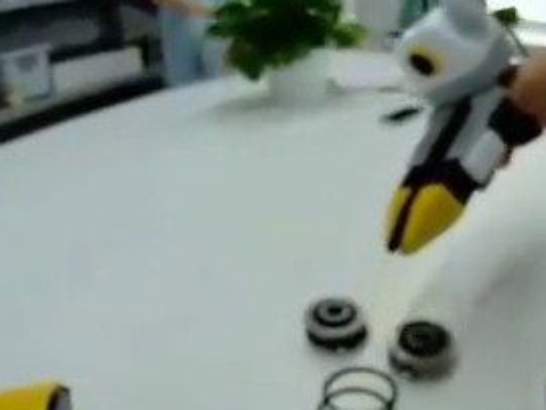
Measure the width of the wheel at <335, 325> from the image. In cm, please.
I'd estimate 4.0 cm.
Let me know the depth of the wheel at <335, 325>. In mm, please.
It's roughly 271 mm from the lens.
